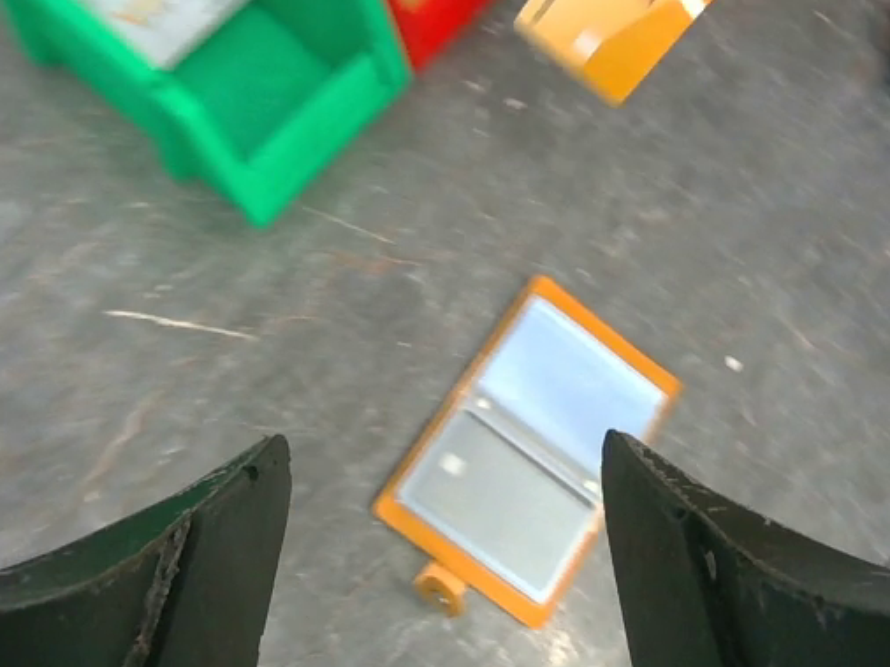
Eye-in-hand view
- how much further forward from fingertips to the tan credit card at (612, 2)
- ~19.6 cm
